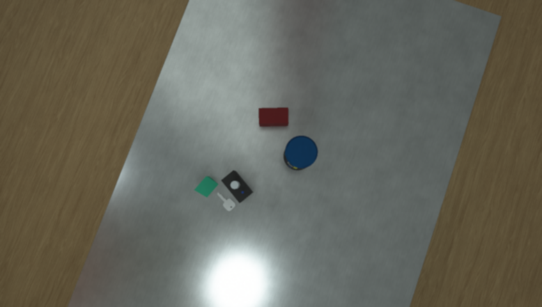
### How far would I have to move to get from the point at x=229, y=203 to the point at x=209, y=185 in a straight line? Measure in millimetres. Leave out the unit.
61

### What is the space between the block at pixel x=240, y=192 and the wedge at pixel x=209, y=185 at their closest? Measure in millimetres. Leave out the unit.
16

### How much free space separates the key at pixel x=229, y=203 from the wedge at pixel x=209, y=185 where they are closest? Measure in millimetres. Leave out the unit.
12

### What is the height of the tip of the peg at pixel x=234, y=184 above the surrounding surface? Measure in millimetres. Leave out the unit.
32

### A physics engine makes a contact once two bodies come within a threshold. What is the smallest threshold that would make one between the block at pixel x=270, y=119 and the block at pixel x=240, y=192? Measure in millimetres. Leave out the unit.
118

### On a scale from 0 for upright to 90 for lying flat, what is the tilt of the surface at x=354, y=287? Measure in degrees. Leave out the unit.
90

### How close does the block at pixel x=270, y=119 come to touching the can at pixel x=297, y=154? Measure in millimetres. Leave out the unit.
42

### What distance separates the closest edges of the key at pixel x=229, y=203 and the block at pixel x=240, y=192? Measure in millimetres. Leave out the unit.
14

